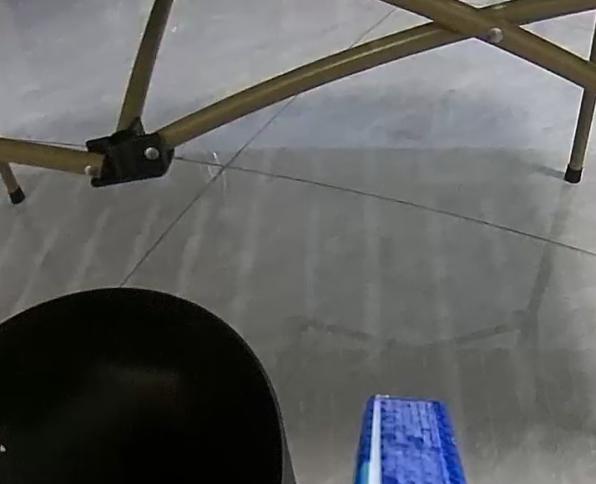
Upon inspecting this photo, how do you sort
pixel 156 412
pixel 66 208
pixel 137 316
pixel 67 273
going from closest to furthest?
pixel 137 316
pixel 156 412
pixel 67 273
pixel 66 208

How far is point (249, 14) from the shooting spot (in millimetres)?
1429

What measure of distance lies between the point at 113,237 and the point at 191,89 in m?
0.42

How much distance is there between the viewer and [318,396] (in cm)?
59.9

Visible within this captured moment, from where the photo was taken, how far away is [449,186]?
833mm

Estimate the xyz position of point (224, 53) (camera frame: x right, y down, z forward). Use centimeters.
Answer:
(-16.0, -39.8, 125.6)

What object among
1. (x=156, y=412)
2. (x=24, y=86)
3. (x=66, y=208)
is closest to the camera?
(x=156, y=412)

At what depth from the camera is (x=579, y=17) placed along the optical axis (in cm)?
135.9

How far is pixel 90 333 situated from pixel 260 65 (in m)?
0.92

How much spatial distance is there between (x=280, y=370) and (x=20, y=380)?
0.33m

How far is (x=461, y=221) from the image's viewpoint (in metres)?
0.78

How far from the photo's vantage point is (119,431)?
40.3cm

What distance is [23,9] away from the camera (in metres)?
1.86

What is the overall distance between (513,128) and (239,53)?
588 mm

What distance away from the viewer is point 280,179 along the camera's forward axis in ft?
2.88

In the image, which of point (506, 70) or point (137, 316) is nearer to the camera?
point (137, 316)

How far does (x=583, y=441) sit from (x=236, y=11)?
128.4 cm

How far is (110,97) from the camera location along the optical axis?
1173 mm

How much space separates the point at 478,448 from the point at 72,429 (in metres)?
0.36

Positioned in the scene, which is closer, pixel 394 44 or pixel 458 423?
pixel 394 44

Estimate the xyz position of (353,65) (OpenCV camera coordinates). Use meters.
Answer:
(0.026, -0.094, 0.319)

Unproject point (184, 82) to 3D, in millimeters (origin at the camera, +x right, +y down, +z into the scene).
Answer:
(-225, -316, 1172)

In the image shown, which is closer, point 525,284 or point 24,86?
point 525,284
